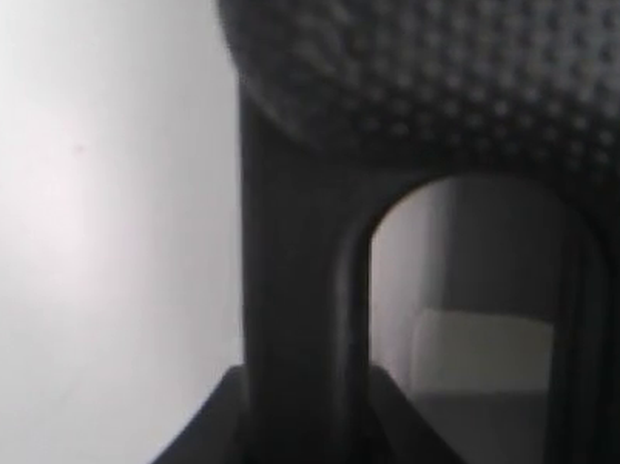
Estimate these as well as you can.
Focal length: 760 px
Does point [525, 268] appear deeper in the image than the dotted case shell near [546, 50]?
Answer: Yes.
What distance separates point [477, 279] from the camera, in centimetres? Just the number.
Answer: 12.0
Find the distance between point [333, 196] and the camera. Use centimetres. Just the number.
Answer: 8.0
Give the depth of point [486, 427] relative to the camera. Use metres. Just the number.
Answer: 0.125
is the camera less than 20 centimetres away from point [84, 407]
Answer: Yes.
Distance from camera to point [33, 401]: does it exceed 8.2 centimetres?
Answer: Yes.
